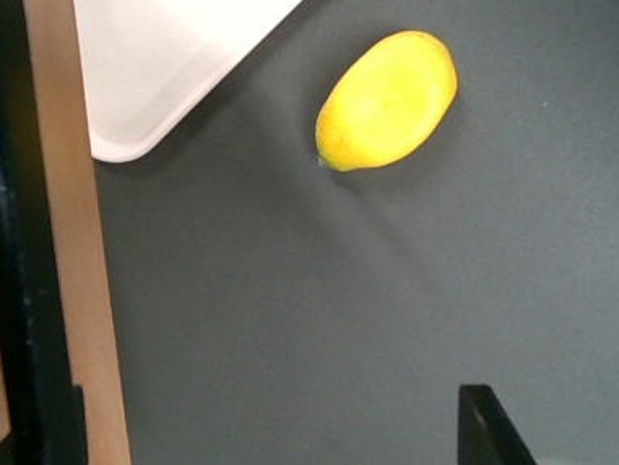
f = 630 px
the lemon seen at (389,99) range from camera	12 inches.
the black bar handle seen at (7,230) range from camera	4 inches.
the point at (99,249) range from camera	8 inches.
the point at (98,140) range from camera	15 inches.
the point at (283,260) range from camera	15 inches.
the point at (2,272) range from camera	4 inches.
